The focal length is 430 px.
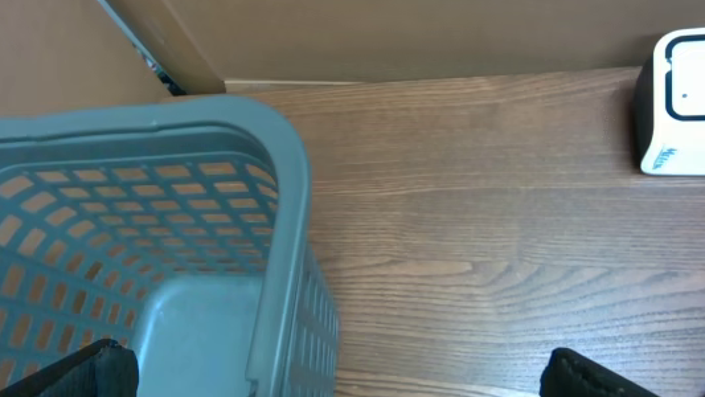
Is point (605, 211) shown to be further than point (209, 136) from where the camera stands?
Yes

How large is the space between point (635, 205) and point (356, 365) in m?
0.334

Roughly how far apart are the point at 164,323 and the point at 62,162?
0.247 metres

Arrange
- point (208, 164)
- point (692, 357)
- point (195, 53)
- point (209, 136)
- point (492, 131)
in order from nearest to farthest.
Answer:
point (209, 136) < point (208, 164) < point (692, 357) < point (492, 131) < point (195, 53)

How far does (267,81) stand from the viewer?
685 mm

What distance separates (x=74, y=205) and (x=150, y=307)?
0.172m

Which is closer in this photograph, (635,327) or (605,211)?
(635,327)

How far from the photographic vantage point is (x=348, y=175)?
1.784 feet

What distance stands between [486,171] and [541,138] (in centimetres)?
7.6

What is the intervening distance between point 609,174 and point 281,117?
15.70 inches

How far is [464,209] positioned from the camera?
1.614 feet

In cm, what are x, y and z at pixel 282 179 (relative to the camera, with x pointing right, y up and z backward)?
(-3.6, 1.0, -21.6)

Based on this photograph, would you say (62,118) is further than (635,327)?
No

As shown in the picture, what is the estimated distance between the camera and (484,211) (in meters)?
0.486

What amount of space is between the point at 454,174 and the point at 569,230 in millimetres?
137

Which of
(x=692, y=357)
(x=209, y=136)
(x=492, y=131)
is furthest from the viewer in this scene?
(x=492, y=131)

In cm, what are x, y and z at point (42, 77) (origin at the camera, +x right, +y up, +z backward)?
(-38.5, 15.1, -51.9)

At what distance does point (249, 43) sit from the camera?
0.621m

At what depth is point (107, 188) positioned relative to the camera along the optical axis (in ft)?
1.059

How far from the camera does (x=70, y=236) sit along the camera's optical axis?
372mm

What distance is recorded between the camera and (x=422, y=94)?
1.894 ft

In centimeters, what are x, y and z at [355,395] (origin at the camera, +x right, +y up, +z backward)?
(0.2, -19.7, -42.4)

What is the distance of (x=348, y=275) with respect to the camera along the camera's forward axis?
48.3cm
